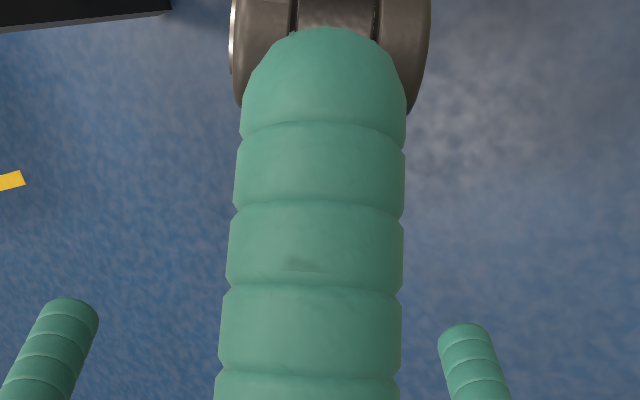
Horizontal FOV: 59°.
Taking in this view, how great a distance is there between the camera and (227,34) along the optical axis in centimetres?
182.3

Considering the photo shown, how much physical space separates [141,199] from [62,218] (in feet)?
1.707

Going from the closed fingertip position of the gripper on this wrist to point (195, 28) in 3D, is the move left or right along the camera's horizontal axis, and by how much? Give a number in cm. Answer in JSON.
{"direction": "left", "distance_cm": 40.1}

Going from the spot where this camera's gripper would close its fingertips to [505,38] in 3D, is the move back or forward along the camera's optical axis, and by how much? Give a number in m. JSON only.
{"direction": "forward", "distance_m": 1.328}

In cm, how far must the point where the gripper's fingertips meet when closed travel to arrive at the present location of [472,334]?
5.5

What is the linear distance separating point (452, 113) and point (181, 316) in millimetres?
1458

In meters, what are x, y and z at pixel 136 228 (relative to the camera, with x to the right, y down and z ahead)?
(-0.756, 0.117, 2.339)

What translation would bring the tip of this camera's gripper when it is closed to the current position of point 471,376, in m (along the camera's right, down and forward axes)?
(0.044, 0.033, 0.003)

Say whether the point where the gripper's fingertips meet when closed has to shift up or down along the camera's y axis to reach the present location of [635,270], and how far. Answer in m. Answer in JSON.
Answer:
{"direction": "down", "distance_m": 0.179}

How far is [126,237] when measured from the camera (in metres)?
2.386

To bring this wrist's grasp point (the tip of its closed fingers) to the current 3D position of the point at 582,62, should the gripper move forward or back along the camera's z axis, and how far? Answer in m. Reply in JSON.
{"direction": "forward", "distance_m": 1.269}

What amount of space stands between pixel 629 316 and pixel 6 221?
2.647 meters

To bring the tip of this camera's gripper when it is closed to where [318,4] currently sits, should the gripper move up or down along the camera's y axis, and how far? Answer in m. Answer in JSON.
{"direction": "up", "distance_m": 0.024}

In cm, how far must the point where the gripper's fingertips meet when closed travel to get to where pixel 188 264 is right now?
222.1

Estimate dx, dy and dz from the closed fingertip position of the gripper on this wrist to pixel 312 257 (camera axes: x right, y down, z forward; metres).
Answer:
(0.008, -0.005, -0.092)

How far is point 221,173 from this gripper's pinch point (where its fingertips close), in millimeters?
1938

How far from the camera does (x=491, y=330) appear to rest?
1770mm

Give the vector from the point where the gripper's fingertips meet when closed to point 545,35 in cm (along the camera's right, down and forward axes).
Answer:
(57.0, -41.8, 128.4)

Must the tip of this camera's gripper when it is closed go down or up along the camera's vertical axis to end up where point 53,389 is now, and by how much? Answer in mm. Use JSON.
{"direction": "down", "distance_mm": 31}

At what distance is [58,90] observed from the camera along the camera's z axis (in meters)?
2.261
